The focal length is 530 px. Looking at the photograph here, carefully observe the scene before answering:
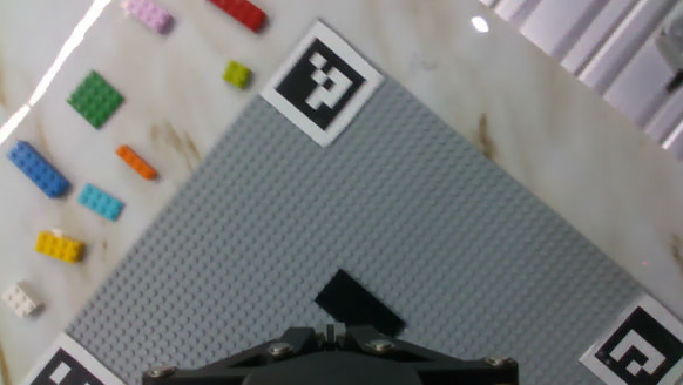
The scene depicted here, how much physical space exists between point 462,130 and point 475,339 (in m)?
0.16

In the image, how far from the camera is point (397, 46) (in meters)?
0.40

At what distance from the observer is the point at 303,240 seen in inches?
16.00

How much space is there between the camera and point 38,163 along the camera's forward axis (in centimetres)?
40.4

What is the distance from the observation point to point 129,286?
1.353ft

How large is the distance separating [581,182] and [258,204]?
0.799 ft

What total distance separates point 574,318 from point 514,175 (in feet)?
0.38

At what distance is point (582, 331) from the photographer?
1.319 ft

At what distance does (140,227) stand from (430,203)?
0.22m

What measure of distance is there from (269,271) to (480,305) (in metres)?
0.16

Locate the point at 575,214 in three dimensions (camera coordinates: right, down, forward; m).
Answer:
(0.175, 0.016, 0.399)

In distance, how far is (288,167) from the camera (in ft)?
1.33

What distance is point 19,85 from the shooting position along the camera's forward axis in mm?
409

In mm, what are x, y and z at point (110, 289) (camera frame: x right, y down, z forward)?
(-179, 75, 415)

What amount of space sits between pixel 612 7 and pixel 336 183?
24.2 cm

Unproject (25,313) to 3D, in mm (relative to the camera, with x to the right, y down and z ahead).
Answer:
(-244, 94, 412)

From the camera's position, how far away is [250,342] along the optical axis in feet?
1.34

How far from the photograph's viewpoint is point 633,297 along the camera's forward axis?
0.40m
